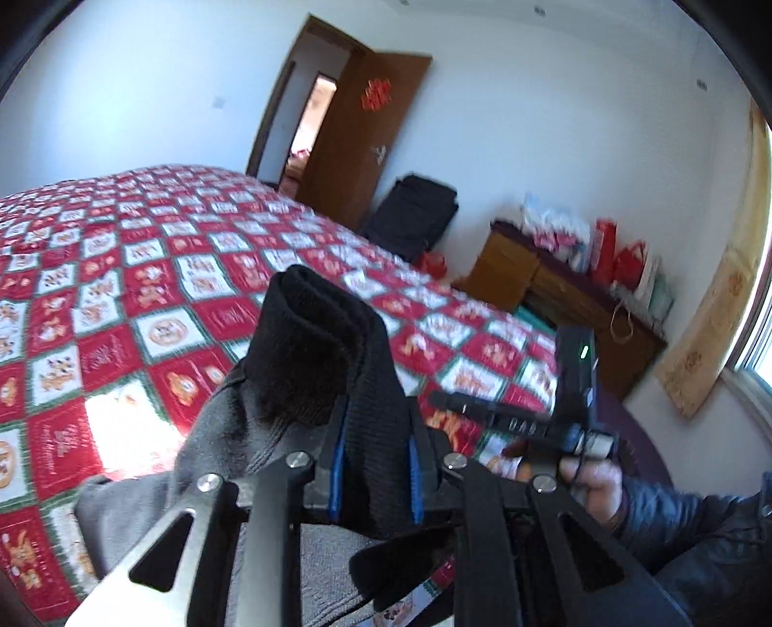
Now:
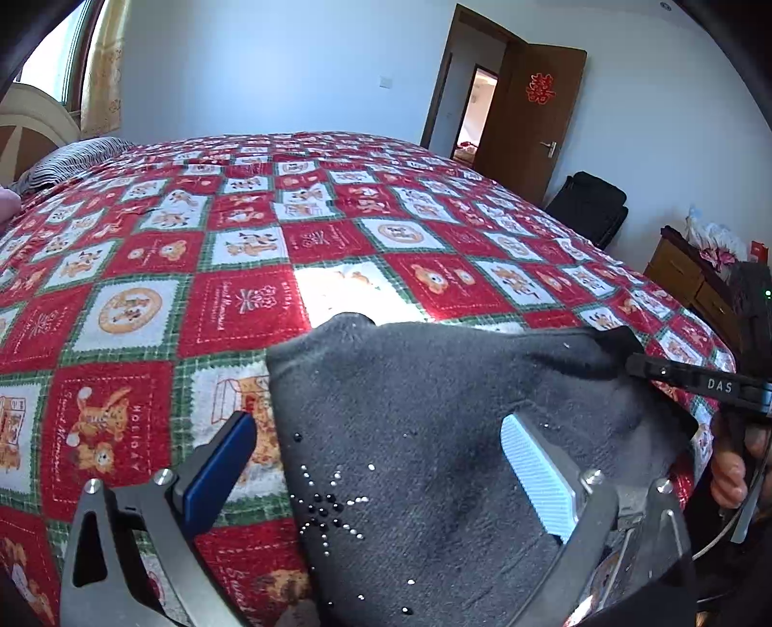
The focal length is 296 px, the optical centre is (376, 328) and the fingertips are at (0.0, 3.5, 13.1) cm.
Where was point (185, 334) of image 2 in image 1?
[36, 481]
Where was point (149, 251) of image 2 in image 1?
out of view
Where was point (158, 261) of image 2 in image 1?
[2, 408]
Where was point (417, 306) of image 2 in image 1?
[170, 424]
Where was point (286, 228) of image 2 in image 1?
[81, 346]
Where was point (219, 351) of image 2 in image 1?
[58, 493]
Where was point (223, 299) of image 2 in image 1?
[48, 444]
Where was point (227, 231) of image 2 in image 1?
[39, 358]
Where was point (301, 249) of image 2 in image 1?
[91, 373]
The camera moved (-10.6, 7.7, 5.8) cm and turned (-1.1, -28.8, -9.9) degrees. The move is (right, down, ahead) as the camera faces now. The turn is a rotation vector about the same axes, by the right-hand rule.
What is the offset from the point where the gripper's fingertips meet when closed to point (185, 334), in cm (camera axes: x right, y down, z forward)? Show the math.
In image 1: (36, 481)
Lens distortion: too large to triangulate
Depth: about 15.8 cm
Right of the camera: about -12.1 cm
Down from the camera: about 0.4 cm
Offset = (right, down, depth) - fingertips = (-12.1, 0.4, 15.8) - (0.0, 3.5, 13.1) = (-12.1, -3.1, 2.7) cm
Would the fingertips close on that exact spot? no
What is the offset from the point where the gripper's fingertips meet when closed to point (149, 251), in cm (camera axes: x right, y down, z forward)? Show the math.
In image 1: out of view, so can't triangulate
Depth: about 21.3 cm
Right of the camera: about -21.6 cm
Down from the camera: about -7.4 cm
Offset = (right, down, depth) - fingertips = (-21.6, -7.4, 21.3) - (0.0, 3.5, 13.1) = (-21.6, -10.9, 8.2) cm
Would the fingertips close on that exact spot? no
